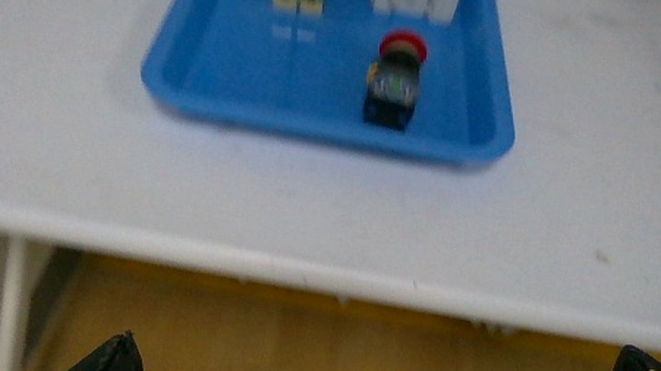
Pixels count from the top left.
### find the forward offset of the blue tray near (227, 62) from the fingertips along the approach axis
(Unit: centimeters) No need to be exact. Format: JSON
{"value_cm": 38}

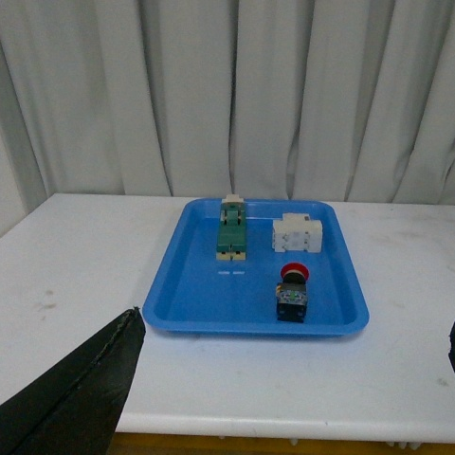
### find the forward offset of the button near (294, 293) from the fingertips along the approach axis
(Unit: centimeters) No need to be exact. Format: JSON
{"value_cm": 28}

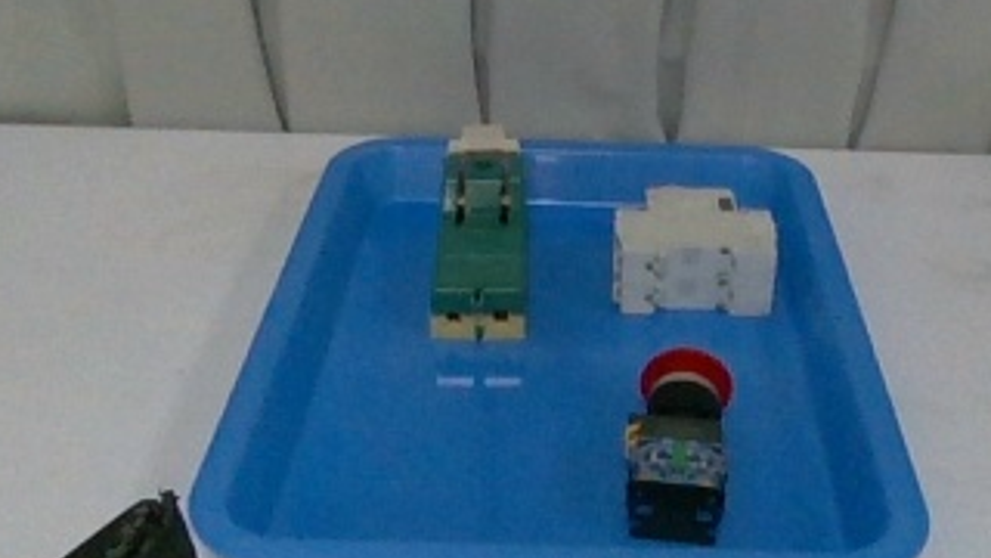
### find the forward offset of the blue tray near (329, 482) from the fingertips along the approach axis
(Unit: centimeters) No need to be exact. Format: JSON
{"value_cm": 30}

